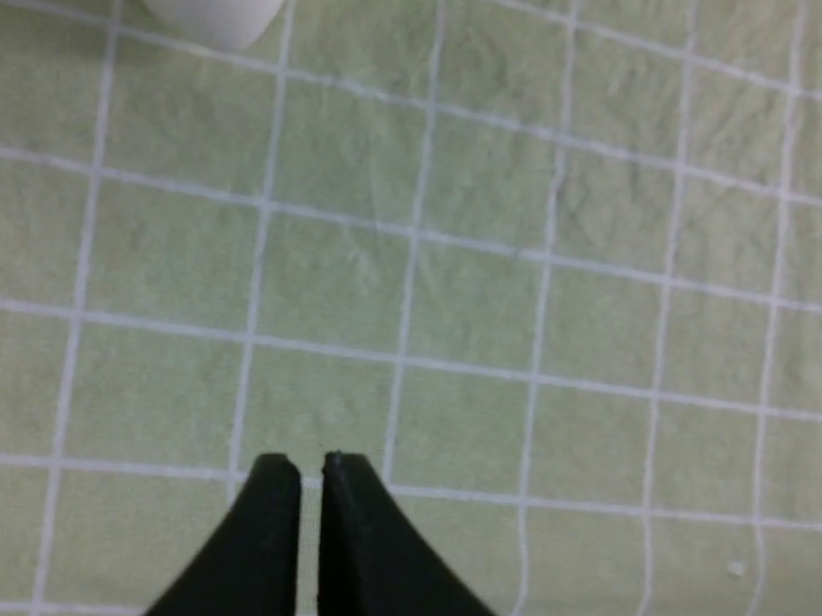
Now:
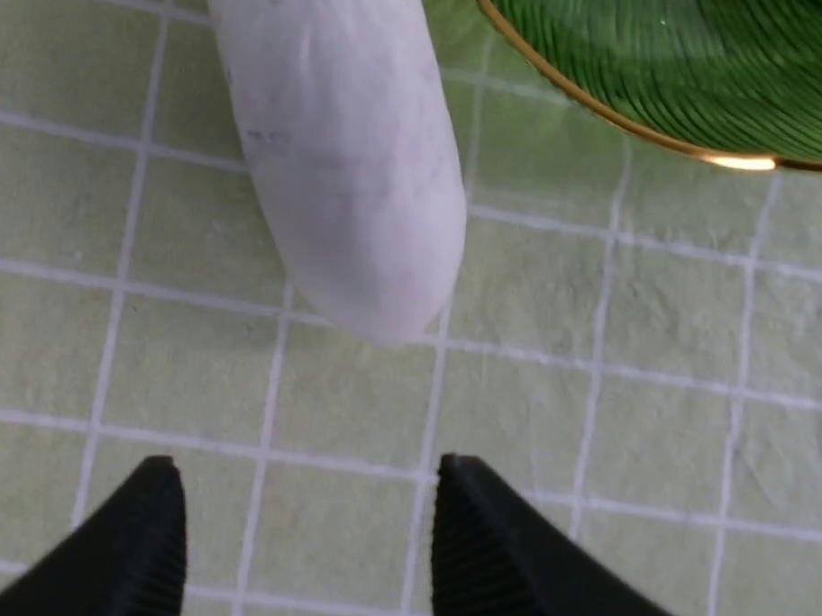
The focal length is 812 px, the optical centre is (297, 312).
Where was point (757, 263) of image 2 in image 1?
[576, 22]
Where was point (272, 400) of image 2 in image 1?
[105, 116]
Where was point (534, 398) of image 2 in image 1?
[373, 132]
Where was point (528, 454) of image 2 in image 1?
[368, 187]
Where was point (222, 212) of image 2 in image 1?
out of view
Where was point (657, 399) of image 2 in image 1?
[487, 140]
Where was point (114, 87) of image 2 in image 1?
out of view
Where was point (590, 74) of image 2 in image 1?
out of view
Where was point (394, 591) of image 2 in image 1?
[238, 317]
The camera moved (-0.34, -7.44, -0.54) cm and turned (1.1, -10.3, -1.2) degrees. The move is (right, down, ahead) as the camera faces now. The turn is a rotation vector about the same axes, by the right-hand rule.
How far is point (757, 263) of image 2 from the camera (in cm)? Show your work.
Same point in image 1: (576, 22)
Lens distortion: small
Without the rotation = (576, 22) rotated by (-1.1, 10.3, 1.2) degrees = (756, 24)
Shift in y = 24 - 263 = -239 px
Pixels from centre = 24 - 312 = -288 px
Depth = (focal length · move down - pixels from centre · move ahead) / shift = (812 · (-7.44) - (-288) · (-0.54)) / (-239) = (-6041.28 - 155.52) / (-239) = -6196.8 / (-239) = 25.9 cm
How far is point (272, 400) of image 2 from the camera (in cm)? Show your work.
Same point in image 1: (105, 116)
Lens distortion: small
Without the rotation = (105, 116) rotated by (-1.1, 10.3, 1.2) degrees = (259, 135)
Shift in y = 135 - 400 = -265 px
Pixels from centre = 135 - 312 = -177 px
Depth = (focal length · move down - pixels from centre · move ahead) / shift = (812 · (-7.44) - (-177) · (-0.54)) / (-265) = (-6041.28 - 95.58) / (-265) = -6136.86 / (-265) = 23.2 cm
